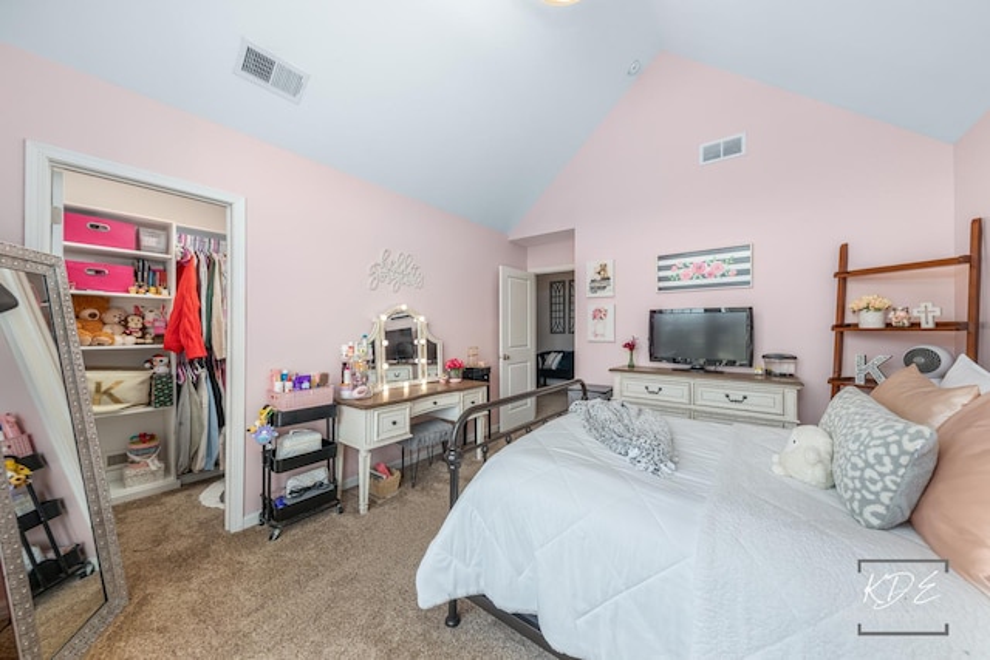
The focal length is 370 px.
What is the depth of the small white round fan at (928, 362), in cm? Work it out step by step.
Edges: (906, 350), (947, 371)
Real span: about 28.0 cm
Span in pixels = sqrt((947 - 906)^2 + (371 - 350)^2) = 46 px
Distance = focal length * real span / span in pixels = 370 * 28.0 / 46 = 225.2 cm
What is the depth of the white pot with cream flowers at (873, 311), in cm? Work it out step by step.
Edges: (849, 307), (891, 307)
Real span: about 28.5 cm
Span in pixels = 891 - 849 = 42 px
Distance = focal length * real span / span in pixels = 370 * 28.5 / 42 = 251.1 cm
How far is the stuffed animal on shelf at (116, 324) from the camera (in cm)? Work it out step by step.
Edges: (117, 307), (117, 345)
Real span: about 27.4 cm
Span in pixels = 345 - 307 = 38 px
Distance = focal length * real span / span in pixels = 370 * 27.4 / 38 = 266.8 cm
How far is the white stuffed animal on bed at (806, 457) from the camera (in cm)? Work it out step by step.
Edges: (812, 424), (812, 486)
Real span: about 21.9 cm
Span in pixels = 486 - 424 = 62 px
Distance = focal length * real span / span in pixels = 370 * 21.9 / 62 = 130.7 cm
